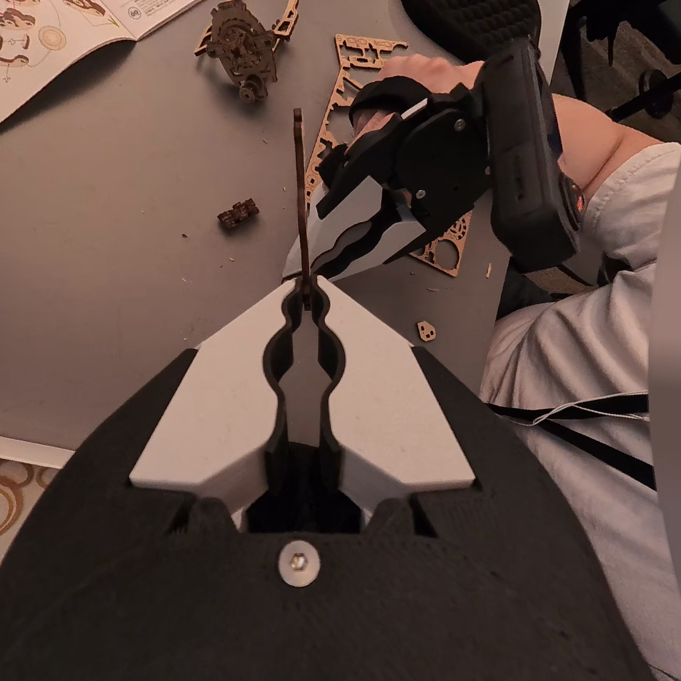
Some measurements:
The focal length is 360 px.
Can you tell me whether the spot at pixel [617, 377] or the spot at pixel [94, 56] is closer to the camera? Measured from the camera, the closer of the spot at pixel [617, 377] and the spot at pixel [94, 56] is the spot at pixel [94, 56].
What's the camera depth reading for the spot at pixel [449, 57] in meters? Measured from the camera, the spot at pixel [449, 57] is 0.372 metres away.
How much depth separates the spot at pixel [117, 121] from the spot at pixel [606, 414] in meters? From the camera, the spot at pixel [606, 414] is more distant than the spot at pixel [117, 121] by 0.111 metres.
